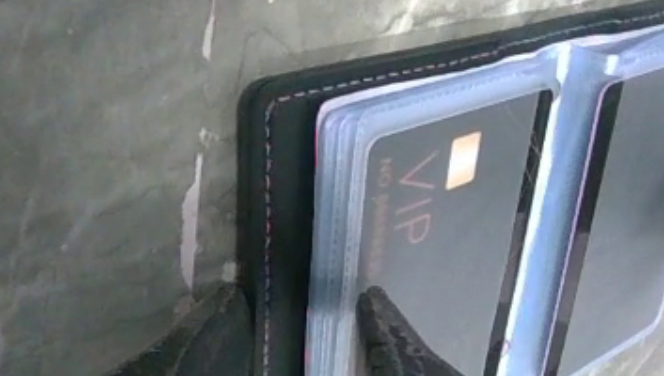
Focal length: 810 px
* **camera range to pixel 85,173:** 122 millimetres.
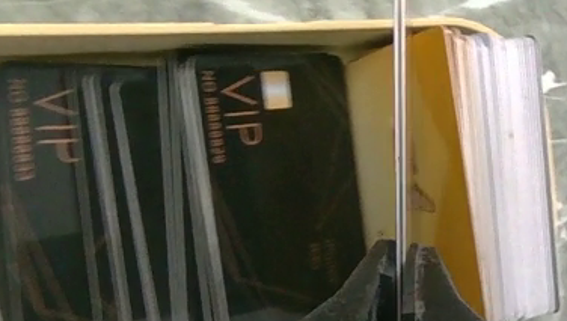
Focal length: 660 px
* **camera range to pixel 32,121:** 179 millimetres.
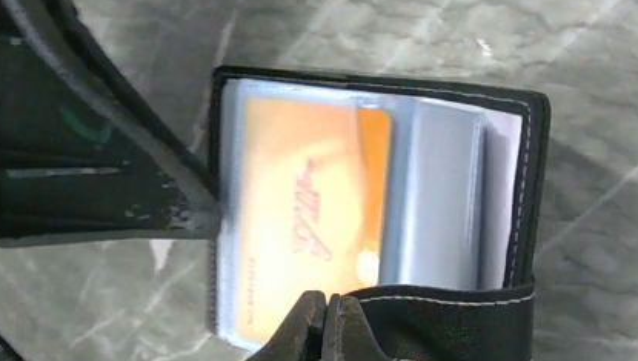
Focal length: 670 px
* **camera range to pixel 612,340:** 182 millimetres.
